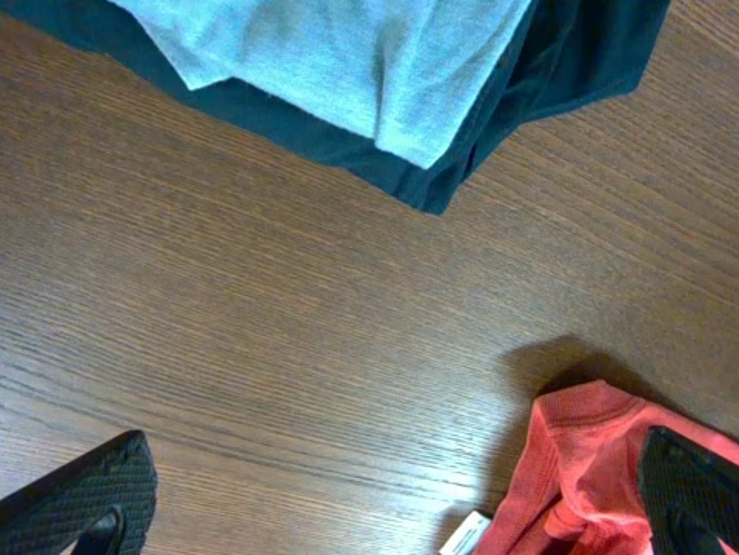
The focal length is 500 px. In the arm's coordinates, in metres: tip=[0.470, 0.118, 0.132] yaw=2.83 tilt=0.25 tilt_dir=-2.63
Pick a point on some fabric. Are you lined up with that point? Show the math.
Fabric: at (376, 62)
Where the gripper would land: (347, 272)
Offset right in the image ≈ 0.004 m
Offset up in the image ≈ 0.079 m
Image right, in the arm's axes = (cos(yaw), sin(yaw)) = (cos(2.83), sin(2.83)) = (-0.952, 0.307)
Image up, in the arm's axes = (-sin(yaw), cos(yaw)) = (-0.307, -0.952)
Move = offset right × image right + offset up × image up = 0.004 × (-0.952, 0.307) + 0.079 × (-0.307, -0.952) = (-0.028, -0.074) m
Goal = tip + move = (0.470, 0.118) + (-0.028, -0.074) = (0.442, 0.044) m
Length of the move = √((-0.028)² + (-0.074)²) = 0.079 m
Lined up (within 0.02 m)? 0.079 ≥ 0.02, so no
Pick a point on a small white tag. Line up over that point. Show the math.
Small white tag: at (479, 521)
Where the gripper would land: (347, 272)
Offset right in the image ≈ 0.072 m
Offset up in the image ≈ -0.149 m
Image right, in the arm's axes = (cos(yaw), sin(yaw)) = (cos(2.83), sin(2.83)) = (-0.952, 0.307)
Image up, in the arm's axes = (-sin(yaw), cos(yaw)) = (-0.307, -0.952)
Move = offset right × image right + offset up × image up = 0.072 × (-0.952, 0.307) + (-0.149) × (-0.307, -0.952) = (-0.023, 0.164) m
Goal = tip + move = (0.470, 0.118) + (-0.023, 0.164) = (0.447, 0.282) m
Length of the move = √((-0.023)² + 0.164²) = 0.166 m
Already lined up (within 0.02 m)? 0.166 ≥ 0.02, so no
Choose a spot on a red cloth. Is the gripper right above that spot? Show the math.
Red cloth: at (571, 511)
Where the gripper would land: (347, 272)
Offset right in the image ≈ 0.108 m
Offset up in the image ≈ -0.120 m
Image right, in the arm's axes = (cos(yaw), sin(yaw)) = (cos(2.83), sin(2.83)) = (-0.952, 0.307)
Image up, in the arm's axes = (-sin(yaw), cos(yaw)) = (-0.307, -0.952)
Move = offset right × image right + offset up × image up = 0.108 × (-0.952, 0.307) + (-0.120) × (-0.307, -0.952) = (-0.066, 0.147) m
Goal = tip + move = (0.470, 0.118) + (-0.066, 0.147) = (0.404, 0.265) m
Length of the move = √((-0.066)² + 0.147²) = 0.161 m
Lined up (within 0.02 m)? 0.161 ≥ 0.02, so no
